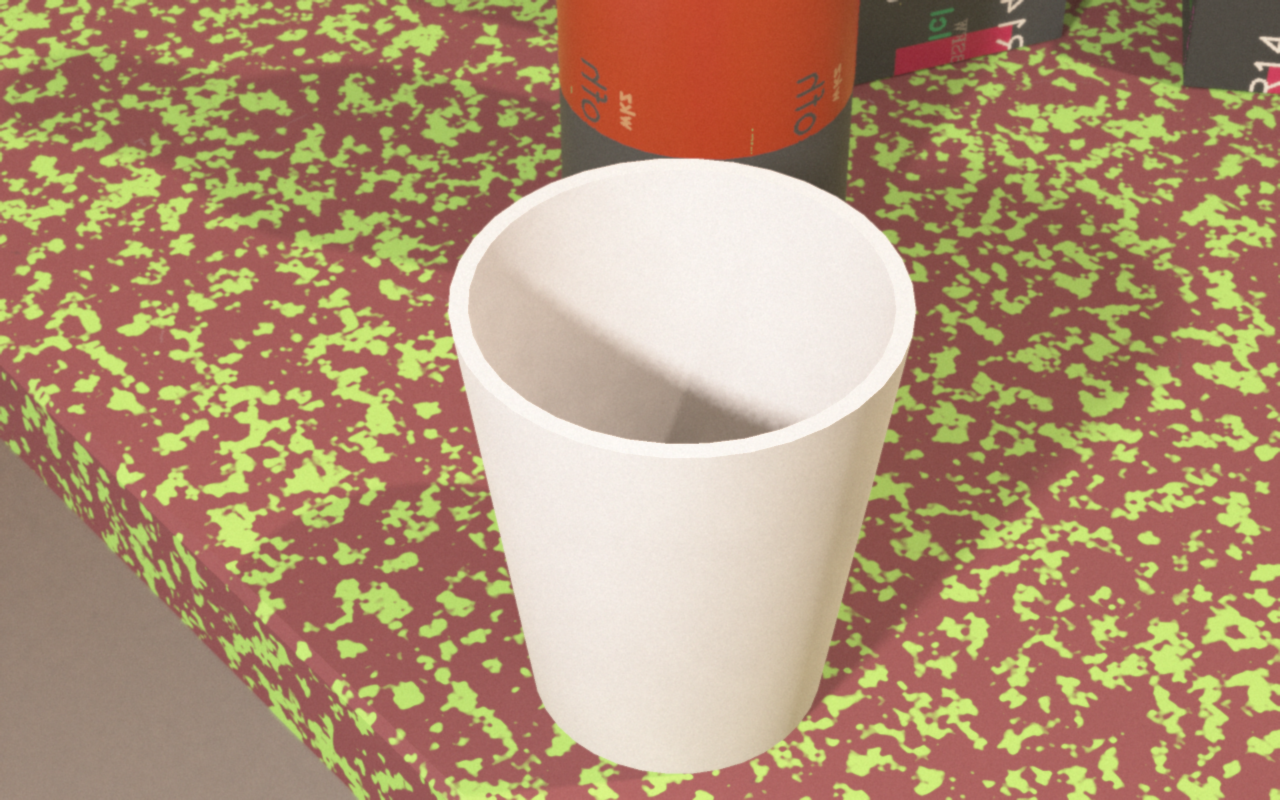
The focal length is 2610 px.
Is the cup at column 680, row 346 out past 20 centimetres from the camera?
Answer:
Yes.
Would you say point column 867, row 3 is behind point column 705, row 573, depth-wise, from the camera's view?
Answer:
Yes.
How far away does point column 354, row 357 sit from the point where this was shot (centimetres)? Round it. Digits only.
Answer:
53
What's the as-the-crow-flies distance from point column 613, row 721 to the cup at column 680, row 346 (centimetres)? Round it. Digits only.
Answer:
7
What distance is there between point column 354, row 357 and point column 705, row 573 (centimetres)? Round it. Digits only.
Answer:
15
